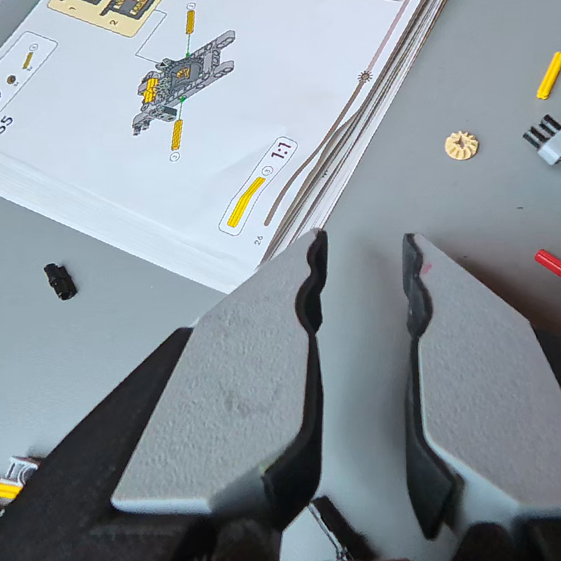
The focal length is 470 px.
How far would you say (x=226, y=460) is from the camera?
72mm

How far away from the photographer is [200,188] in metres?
0.20

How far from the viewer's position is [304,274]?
11.1cm

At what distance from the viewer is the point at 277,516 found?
74 millimetres

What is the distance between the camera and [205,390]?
0.09m

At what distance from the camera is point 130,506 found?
6.8 centimetres

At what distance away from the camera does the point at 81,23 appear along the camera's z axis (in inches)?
10.32

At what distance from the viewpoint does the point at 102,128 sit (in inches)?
9.15

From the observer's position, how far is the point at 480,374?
7.8 centimetres
